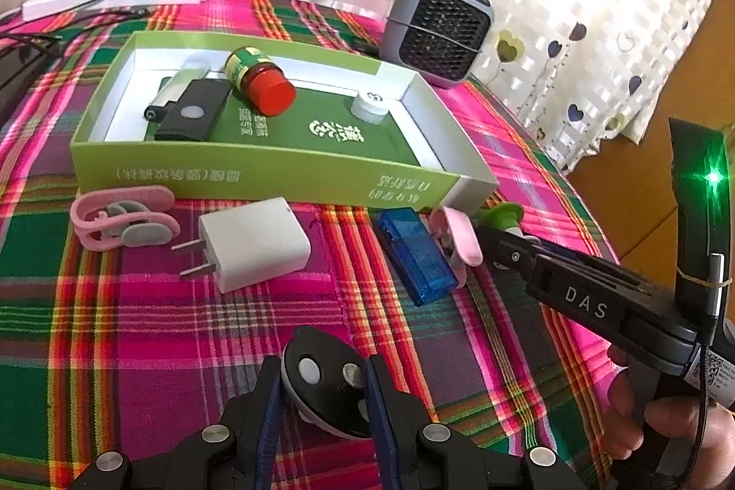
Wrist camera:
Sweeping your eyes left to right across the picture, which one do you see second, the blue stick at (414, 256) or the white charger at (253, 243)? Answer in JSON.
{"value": "the blue stick"}
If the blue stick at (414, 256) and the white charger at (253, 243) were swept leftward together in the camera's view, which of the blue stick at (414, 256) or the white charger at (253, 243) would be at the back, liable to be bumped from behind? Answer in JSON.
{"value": "the blue stick"}
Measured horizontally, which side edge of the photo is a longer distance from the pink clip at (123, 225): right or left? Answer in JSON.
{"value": "right"}
